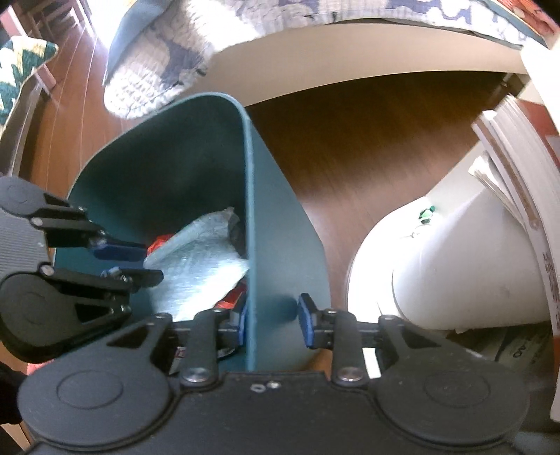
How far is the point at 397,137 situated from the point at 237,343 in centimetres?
58.0

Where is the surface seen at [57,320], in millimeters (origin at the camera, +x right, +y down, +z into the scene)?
(-92, 35, 77)

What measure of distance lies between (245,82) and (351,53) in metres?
0.168

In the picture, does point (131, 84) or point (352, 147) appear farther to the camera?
point (352, 147)

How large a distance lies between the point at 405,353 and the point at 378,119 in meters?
0.600

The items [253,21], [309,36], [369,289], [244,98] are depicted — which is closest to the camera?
[253,21]

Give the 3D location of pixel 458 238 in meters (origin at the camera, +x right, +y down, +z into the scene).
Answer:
(0.194, 0.001, 0.227)

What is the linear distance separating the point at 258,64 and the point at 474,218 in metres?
0.303

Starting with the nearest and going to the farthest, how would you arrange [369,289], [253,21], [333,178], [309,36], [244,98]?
[253,21] → [309,36] → [244,98] → [369,289] → [333,178]

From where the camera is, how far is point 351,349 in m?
0.070

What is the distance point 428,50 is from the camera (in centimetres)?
33.0

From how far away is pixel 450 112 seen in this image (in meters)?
0.559

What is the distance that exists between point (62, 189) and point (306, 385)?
2.275 ft

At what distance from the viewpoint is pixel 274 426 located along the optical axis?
0.130ft

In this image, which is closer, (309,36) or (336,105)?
(309,36)

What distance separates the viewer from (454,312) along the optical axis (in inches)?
9.73

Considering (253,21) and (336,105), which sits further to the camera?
(336,105)

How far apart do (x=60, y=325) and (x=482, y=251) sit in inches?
11.91

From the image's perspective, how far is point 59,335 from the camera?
7.4 cm

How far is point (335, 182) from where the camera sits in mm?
478

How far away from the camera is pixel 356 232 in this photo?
445 millimetres

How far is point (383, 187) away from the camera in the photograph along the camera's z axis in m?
0.476

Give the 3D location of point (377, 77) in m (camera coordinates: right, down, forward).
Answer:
(0.283, -0.441, 0.582)
